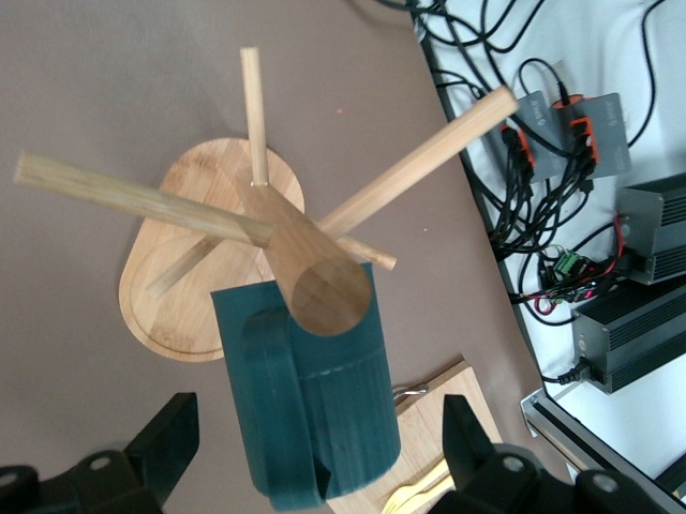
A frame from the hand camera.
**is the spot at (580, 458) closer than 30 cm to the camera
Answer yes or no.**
no

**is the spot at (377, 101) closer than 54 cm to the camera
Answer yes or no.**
yes

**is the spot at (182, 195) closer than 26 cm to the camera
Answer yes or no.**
no

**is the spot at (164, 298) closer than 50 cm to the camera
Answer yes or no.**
yes

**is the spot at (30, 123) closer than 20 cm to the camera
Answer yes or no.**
no

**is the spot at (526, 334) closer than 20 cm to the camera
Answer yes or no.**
no

